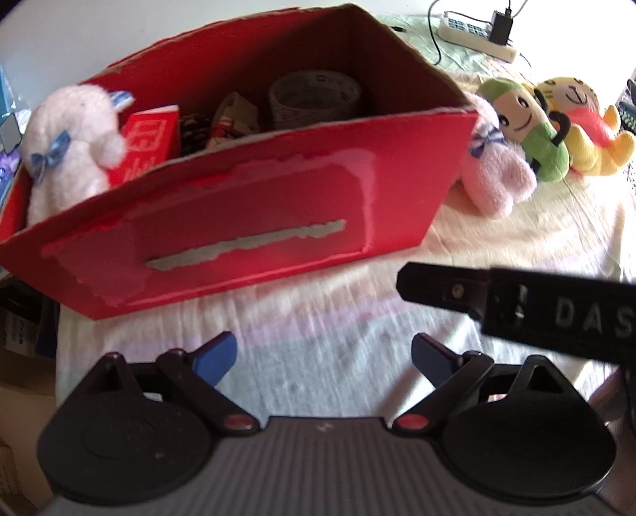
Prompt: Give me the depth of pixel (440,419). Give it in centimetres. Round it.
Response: Estimated at 6 centimetres.

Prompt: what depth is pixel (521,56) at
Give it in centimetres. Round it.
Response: Its depth is about 41 centimetres.

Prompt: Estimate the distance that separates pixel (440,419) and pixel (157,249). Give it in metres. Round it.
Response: About 0.15 metres apart.

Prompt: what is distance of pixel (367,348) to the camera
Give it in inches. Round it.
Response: I'd say 8 inches.

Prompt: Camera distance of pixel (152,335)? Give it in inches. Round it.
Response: 8 inches, roughly.

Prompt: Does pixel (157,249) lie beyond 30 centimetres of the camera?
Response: no

